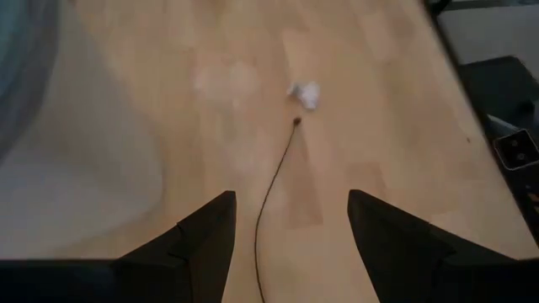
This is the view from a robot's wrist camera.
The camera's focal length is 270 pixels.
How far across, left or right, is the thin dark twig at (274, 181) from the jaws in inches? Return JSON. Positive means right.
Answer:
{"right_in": -0.3}
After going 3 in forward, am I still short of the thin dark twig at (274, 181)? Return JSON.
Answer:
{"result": true}
